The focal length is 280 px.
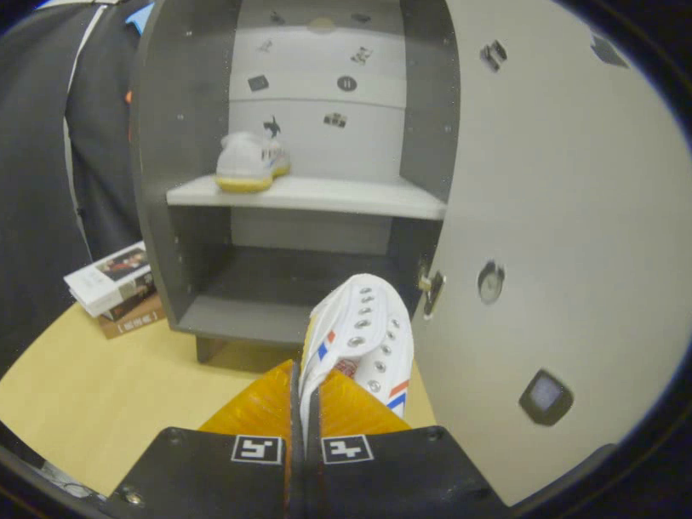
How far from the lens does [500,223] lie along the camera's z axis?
0.206 meters

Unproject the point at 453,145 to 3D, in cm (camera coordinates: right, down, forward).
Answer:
(13.4, -15.3, 29.2)

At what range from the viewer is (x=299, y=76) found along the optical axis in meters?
0.417

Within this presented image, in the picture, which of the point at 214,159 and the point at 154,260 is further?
the point at 214,159

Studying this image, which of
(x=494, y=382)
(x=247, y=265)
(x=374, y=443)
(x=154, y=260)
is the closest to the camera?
(x=374, y=443)

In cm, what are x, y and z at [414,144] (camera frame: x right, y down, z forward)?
(12.5, -22.3, 43.2)

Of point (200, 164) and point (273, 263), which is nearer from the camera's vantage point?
point (200, 164)

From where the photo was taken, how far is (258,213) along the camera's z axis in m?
0.556

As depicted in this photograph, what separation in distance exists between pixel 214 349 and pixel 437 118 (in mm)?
573

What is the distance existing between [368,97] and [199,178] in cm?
35.6

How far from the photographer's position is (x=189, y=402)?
0.329 metres

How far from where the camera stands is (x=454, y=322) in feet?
0.888

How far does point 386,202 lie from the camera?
31.6 cm

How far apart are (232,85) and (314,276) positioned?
0.463 meters

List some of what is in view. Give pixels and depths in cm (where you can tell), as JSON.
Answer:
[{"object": "white shoe", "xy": [359, 336]}, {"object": "open shoe cabinet", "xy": [179, 115], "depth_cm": 26.8}, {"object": "shelf", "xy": [341, 196], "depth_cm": 31.9}]

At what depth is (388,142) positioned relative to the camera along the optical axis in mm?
496

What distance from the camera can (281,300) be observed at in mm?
427

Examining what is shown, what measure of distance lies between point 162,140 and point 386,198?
28.5 centimetres
